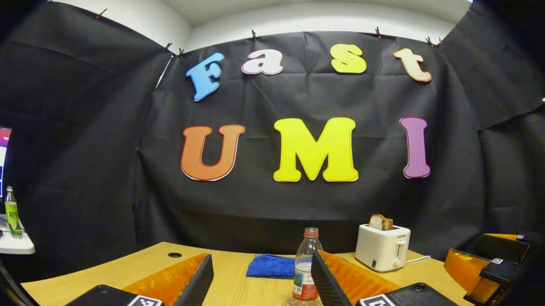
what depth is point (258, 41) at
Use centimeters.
100.9
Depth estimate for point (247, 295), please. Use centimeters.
34.6
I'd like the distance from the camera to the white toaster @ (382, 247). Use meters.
0.447
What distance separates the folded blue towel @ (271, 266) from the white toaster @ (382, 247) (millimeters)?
338
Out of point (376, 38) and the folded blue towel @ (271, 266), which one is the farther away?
point (376, 38)
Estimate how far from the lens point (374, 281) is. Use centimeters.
7.8
